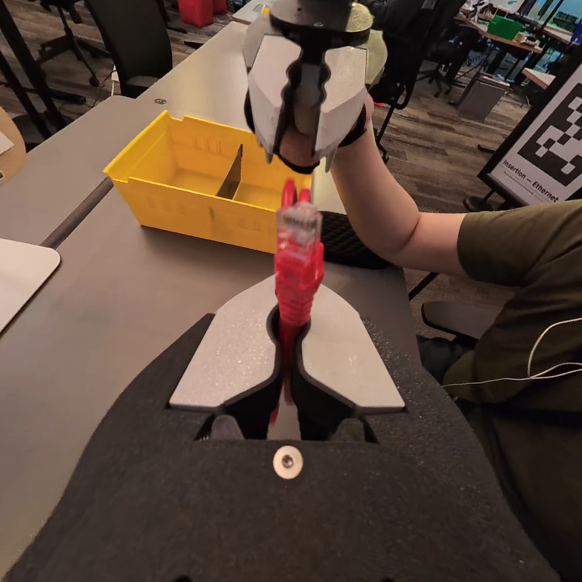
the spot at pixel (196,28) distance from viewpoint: 3294mm
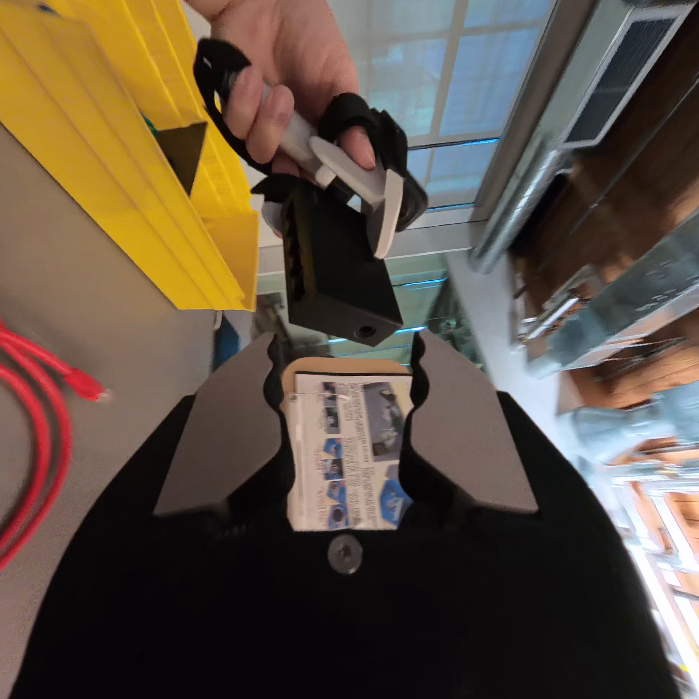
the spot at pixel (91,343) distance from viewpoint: 259mm
